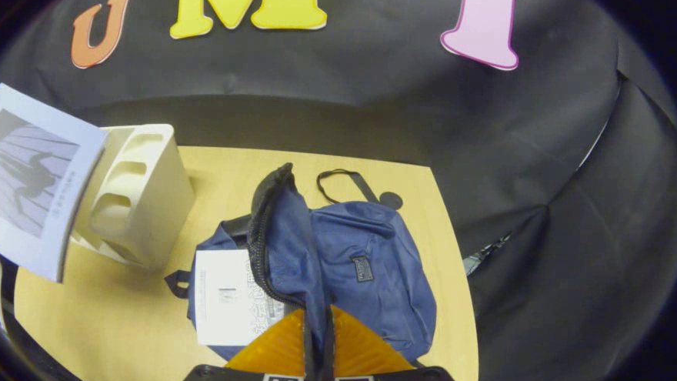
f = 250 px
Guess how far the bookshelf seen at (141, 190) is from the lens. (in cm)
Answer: 29.6 cm
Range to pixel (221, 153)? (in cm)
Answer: 62.0 cm
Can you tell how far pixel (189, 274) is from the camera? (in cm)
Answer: 36.2 cm
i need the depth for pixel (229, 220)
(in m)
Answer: 0.443 m
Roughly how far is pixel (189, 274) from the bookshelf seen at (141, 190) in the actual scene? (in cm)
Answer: 18.6 cm
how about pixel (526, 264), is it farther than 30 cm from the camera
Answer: Yes
